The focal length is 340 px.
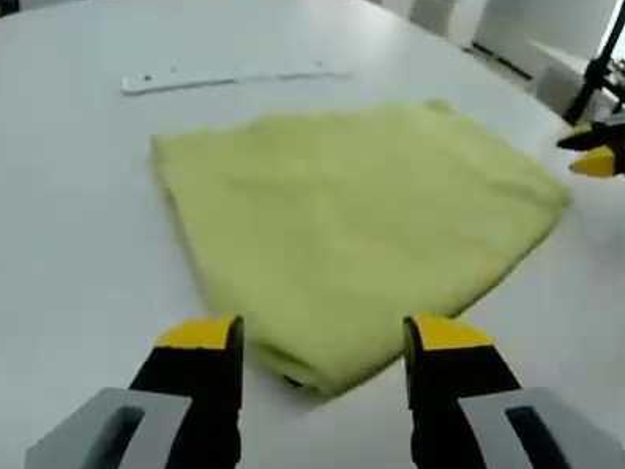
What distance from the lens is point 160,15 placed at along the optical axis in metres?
0.47

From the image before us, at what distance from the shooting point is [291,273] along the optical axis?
187 mm

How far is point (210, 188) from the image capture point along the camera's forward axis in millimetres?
221

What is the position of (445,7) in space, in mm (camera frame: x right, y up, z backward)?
(1585, 2611, -3042)

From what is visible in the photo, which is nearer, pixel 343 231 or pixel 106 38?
pixel 343 231

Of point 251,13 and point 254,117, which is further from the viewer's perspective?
point 251,13

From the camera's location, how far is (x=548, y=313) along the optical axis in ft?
0.67

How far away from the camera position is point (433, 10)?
10.483ft

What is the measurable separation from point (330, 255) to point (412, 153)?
15.1 cm

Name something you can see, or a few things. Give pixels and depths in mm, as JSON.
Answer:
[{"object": "pale strip", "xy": [231, 78], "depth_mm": 341}, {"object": "yellow-green garment", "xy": [357, 223], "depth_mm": 229}]

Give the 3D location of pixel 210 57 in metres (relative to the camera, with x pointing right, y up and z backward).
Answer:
(-0.134, 0.222, -0.373)

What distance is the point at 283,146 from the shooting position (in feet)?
0.88

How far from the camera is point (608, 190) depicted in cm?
36.2

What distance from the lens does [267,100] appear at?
1.064ft

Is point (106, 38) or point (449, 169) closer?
point (449, 169)

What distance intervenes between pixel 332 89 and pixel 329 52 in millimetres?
136

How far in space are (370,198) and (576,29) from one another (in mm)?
4678

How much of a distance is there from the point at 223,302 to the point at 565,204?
36.1cm
